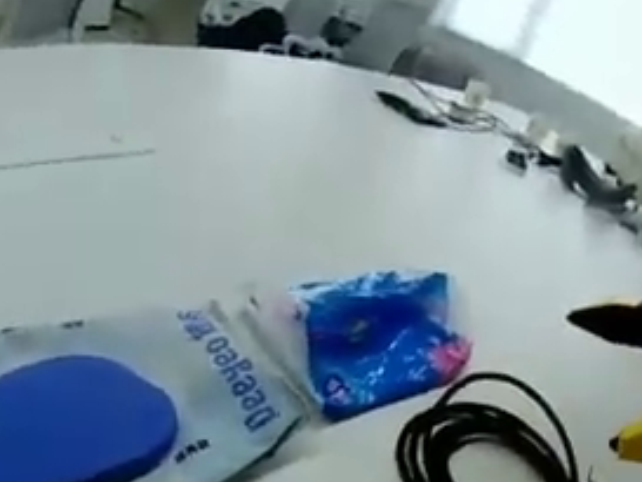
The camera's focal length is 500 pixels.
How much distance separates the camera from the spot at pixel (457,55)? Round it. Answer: From where the picture was taken, the spot at pixel (457,55) is about 251 cm away.
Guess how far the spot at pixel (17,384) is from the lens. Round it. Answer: The distance from the camera to the spot at pixel (17,384) is 20 cm.
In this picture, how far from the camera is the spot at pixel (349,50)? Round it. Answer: The camera is separated from the spot at pixel (349,50) by 220 cm.
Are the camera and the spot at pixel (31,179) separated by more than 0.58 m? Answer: no
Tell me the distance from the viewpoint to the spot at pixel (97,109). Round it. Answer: Seen from the camera, the spot at pixel (97,109) lies at a depth of 58 cm.
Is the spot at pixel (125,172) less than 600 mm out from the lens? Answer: yes
